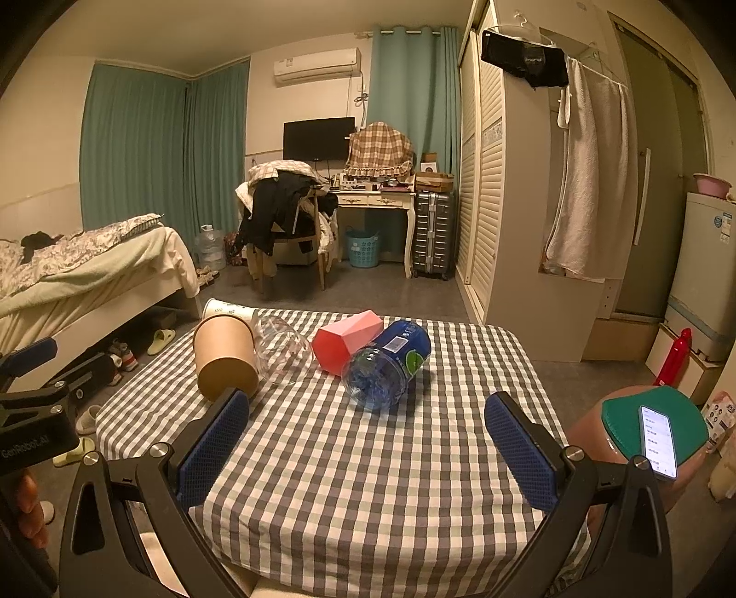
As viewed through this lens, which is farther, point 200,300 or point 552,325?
point 200,300

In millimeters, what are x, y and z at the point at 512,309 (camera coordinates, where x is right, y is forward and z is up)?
(621, 1105, -2)

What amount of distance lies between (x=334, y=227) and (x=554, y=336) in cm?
158.3

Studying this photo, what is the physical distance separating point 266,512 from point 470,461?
18.4 cm

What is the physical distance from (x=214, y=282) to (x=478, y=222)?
2097 millimetres

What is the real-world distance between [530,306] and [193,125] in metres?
3.85

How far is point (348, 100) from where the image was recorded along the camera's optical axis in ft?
7.00

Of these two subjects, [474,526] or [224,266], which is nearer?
[474,526]

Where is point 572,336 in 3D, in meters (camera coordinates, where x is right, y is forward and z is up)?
(0.979, 1.097, -0.134)

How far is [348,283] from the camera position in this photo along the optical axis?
2.15 meters

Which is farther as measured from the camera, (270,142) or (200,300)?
(270,142)

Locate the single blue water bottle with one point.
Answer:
(387,363)

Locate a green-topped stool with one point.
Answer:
(623, 418)

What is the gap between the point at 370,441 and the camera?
0.25m

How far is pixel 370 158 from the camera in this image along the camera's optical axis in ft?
7.18

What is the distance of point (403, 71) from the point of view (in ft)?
6.22

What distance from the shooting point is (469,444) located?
0.24 m

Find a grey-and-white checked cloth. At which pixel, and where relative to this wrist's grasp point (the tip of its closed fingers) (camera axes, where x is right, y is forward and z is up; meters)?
[368,460], offset (-0.001, 0.102, -0.100)

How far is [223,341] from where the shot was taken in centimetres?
28.3

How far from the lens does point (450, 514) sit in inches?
6.87
